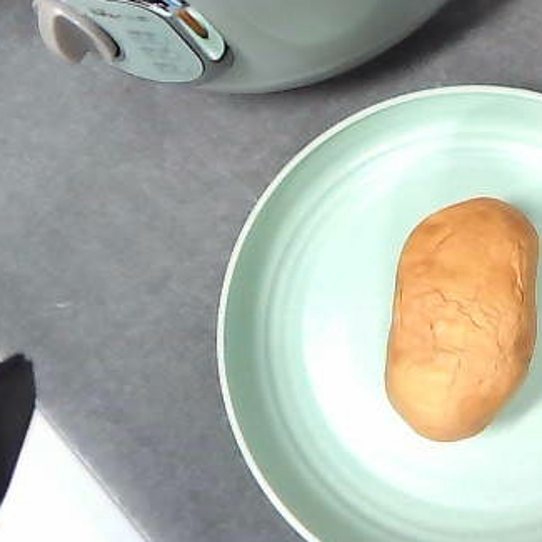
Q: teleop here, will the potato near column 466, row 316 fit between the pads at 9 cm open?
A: yes
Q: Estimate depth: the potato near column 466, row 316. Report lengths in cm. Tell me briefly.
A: Close to 26.1 cm.
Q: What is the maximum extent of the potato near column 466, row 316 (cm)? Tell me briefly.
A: 8.7 cm, roughly.
